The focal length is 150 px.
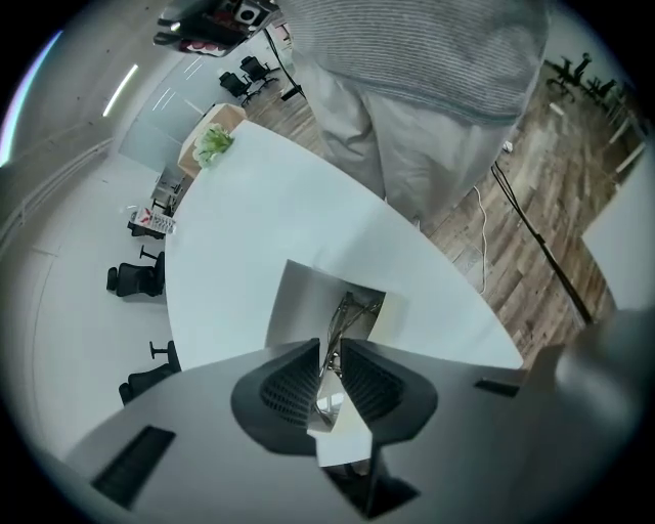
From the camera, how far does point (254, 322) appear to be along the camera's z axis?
0.644ft

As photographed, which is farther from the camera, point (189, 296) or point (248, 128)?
point (248, 128)

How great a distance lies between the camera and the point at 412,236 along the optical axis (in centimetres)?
14.3

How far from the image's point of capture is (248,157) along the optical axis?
304 mm

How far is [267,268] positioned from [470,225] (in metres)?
1.045

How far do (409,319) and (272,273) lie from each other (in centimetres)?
17.0

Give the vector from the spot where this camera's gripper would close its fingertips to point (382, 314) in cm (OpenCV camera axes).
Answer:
(3.7, -0.9, 1.4)

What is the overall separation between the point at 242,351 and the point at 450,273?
0.934 ft

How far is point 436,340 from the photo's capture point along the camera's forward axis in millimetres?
116

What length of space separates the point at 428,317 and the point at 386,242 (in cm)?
8.4

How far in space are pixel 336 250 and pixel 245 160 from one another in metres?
0.340

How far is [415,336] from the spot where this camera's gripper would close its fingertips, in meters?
0.075

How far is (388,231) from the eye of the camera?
153 millimetres

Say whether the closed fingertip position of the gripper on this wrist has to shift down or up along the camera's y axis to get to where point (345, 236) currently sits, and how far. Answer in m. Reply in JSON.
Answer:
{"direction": "up", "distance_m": 0.082}

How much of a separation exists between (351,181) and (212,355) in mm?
374

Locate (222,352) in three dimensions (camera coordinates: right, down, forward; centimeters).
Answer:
(-18.3, 15.6, 21.3)

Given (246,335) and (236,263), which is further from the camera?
(236,263)

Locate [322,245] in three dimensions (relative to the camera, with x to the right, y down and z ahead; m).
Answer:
(-0.007, -0.020, 0.179)

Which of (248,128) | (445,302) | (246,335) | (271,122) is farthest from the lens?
(271,122)

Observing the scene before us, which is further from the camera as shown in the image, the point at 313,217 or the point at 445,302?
the point at 313,217

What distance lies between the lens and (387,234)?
15.3cm

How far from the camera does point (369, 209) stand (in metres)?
0.166

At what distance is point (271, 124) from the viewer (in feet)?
4.819

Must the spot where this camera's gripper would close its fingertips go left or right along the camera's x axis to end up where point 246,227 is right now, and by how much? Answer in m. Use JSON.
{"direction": "left", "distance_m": 0.149}

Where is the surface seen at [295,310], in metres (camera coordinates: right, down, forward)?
(-0.032, 0.047, 0.144)

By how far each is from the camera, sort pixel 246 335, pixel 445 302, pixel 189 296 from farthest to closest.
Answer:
pixel 189 296 → pixel 246 335 → pixel 445 302

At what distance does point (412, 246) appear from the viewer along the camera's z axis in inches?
5.56
